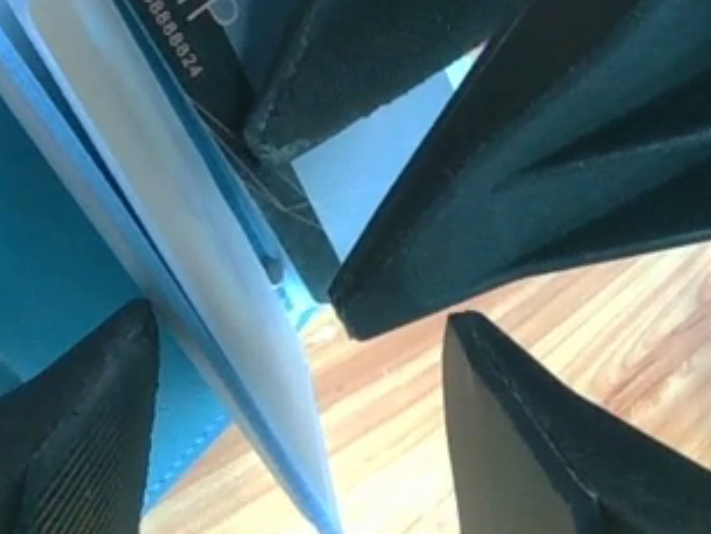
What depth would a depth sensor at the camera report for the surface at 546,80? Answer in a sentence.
The photo places the surface at 546,80 at a depth of 127mm.

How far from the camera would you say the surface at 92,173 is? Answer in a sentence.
The photo places the surface at 92,173 at a depth of 131mm.

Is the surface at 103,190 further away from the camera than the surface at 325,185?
nope

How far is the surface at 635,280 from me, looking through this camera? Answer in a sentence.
The surface at 635,280 sits 326mm from the camera.

